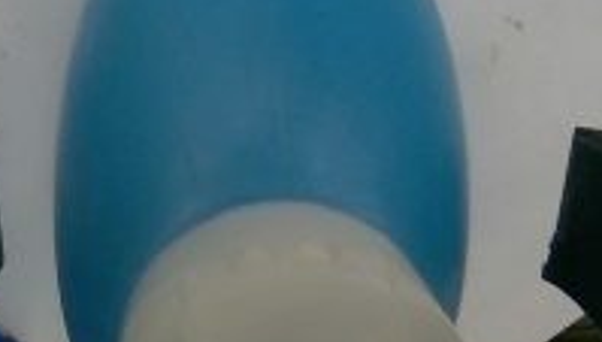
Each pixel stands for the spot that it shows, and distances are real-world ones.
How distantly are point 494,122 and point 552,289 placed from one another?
0.08 m

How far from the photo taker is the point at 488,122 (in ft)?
0.85

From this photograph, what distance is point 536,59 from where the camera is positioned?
0.832 feet

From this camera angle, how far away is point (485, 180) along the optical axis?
268mm

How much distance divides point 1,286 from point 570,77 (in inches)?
9.15

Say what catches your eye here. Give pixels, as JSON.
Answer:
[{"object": "bottle", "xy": [264, 80]}]

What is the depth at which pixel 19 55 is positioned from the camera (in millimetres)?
221

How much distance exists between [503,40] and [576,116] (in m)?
0.04

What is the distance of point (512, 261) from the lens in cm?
28.4

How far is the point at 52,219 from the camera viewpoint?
0.804ft

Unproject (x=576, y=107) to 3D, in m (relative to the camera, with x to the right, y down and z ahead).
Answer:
(0.103, -0.025, 0.263)

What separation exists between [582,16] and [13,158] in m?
0.22

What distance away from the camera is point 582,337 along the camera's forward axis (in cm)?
47.6

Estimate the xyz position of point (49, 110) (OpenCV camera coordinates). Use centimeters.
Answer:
(-9.2, -2.2, 23.0)

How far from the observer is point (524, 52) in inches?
9.92
